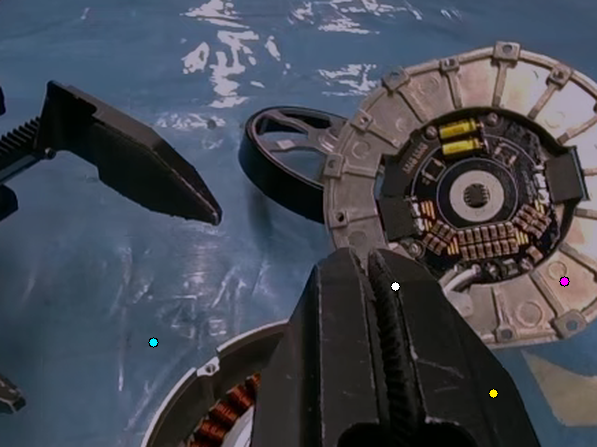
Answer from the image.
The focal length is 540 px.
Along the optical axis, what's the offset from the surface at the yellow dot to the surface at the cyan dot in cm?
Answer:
About 13.2 cm
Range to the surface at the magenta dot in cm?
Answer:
About 14.6 cm
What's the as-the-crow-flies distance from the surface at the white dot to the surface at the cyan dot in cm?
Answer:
About 13.7 cm
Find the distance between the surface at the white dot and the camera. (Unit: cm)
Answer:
About 8.3 cm
